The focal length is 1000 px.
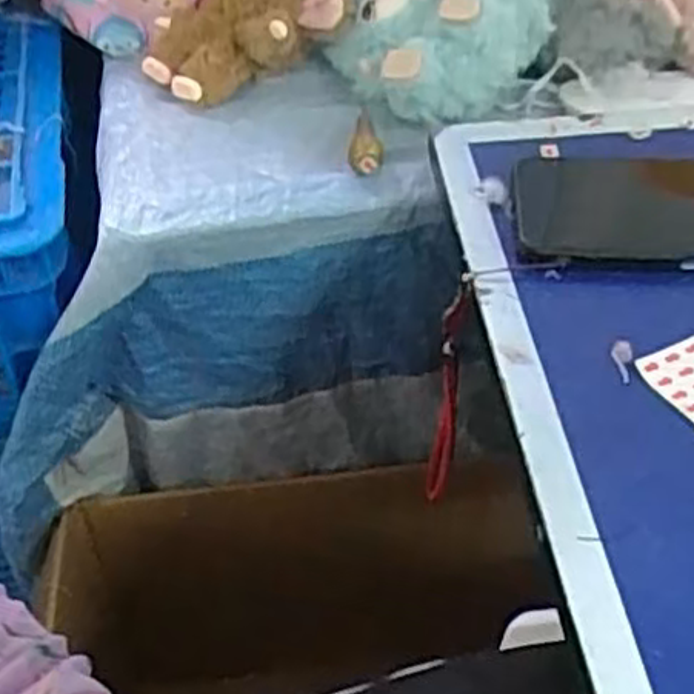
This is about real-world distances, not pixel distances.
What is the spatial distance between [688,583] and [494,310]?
16.0 cm

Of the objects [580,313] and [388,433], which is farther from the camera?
[388,433]

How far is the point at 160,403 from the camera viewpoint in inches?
26.23

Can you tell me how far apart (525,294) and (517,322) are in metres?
0.025

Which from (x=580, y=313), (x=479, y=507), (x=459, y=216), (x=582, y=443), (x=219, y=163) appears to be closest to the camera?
(x=582, y=443)

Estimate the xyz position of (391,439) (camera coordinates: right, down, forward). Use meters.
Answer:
(0.032, 0.067, 0.729)

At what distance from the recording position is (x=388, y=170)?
1.978 ft

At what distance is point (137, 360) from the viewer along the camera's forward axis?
25.15 inches

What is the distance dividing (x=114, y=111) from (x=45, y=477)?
0.254 meters

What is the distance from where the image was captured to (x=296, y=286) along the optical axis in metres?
0.616

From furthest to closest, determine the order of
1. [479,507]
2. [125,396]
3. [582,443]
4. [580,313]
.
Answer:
[479,507]
[125,396]
[580,313]
[582,443]

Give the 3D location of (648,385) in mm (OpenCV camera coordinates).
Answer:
(133, 17, 456)

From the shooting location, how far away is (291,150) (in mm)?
619

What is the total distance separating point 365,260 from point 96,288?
0.163 m

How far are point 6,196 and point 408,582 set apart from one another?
1.388ft

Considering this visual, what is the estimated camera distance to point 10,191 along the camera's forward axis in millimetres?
588

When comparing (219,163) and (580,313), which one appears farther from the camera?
(219,163)

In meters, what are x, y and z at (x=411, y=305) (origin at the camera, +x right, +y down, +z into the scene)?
(0.041, -0.026, 0.646)

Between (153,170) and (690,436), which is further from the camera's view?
(153,170)

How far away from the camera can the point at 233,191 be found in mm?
590

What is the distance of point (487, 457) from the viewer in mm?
745

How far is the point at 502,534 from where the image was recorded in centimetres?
76.4

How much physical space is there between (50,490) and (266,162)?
0.278 meters
